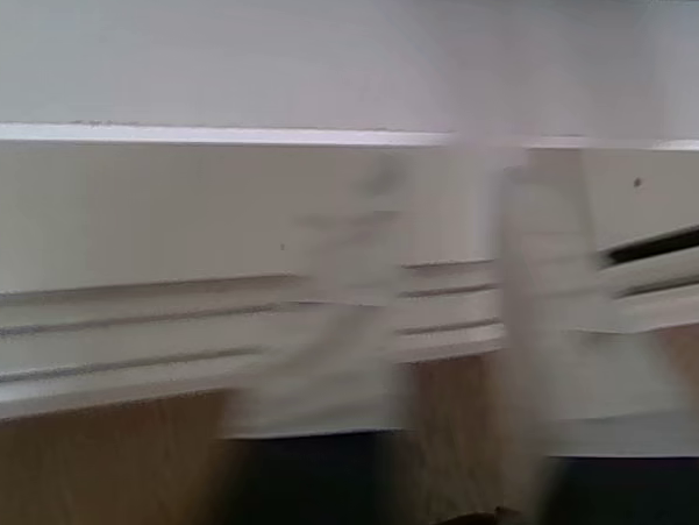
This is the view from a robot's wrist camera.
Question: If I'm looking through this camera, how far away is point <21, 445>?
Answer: Its depth is about 0.750 m.

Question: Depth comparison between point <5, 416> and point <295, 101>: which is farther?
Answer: That would be point <5, 416>.

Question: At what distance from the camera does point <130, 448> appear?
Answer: Looks like 0.800 m.

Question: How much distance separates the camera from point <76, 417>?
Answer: Approximately 0.770 m.

